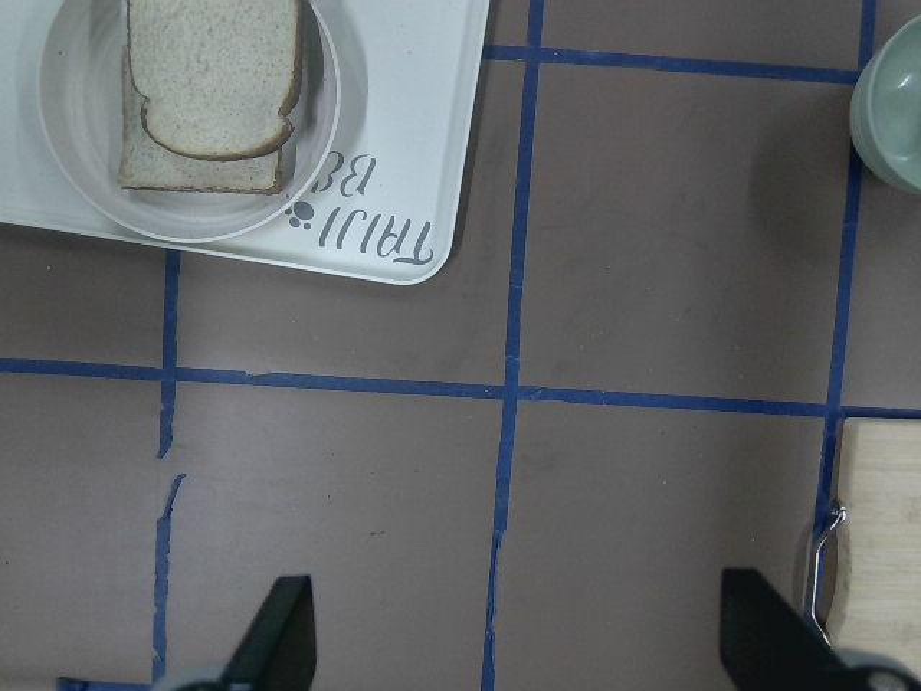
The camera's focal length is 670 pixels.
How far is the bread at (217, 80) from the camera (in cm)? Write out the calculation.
Physical size ~ 10.2 cm
Endpoints: (134, 80), (300, 80)
Size in the image = 300 - 134 = 166 px
Depth = focal length * physical size / size in the image = 670 * 10.2 / 166 = 41.2 cm
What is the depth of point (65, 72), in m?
0.46
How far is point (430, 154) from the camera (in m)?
0.47
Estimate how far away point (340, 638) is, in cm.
49.5
